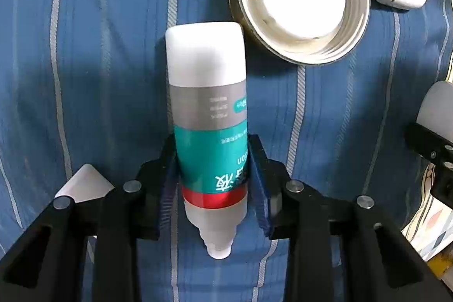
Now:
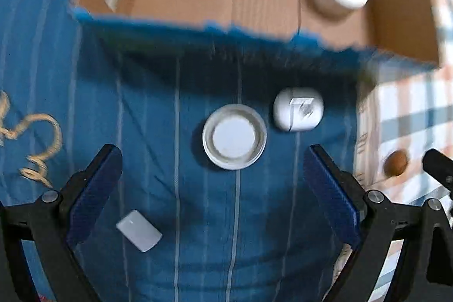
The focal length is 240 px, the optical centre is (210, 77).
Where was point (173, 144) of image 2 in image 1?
[163, 13]
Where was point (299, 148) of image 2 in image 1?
[397, 42]
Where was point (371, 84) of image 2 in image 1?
out of view
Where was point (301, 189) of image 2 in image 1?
[393, 119]
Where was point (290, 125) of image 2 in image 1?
out of view
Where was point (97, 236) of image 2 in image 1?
[41, 209]
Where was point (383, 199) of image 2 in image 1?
on the gripper
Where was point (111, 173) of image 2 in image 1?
on the gripper
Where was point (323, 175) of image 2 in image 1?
on the gripper
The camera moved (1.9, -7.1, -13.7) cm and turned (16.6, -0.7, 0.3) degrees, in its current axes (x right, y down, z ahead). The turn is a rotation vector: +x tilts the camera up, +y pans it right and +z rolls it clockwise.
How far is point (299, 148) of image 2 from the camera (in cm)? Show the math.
Match in image 1: (397, 42)
Lens distortion: too large to triangulate
Depth by eye ≈ 25.6 cm
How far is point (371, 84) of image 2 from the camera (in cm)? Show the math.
Match in image 1: out of view, so can't triangulate
Depth by eye ≈ 26.7 cm
